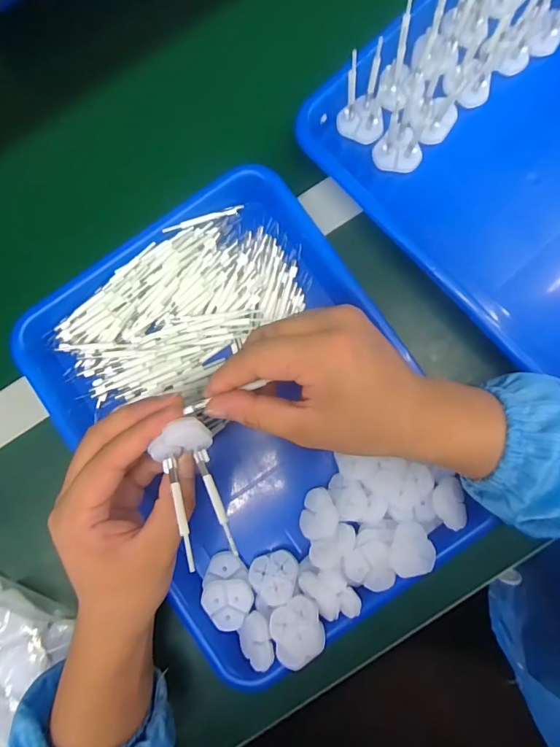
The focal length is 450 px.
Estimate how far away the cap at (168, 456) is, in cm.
25.8
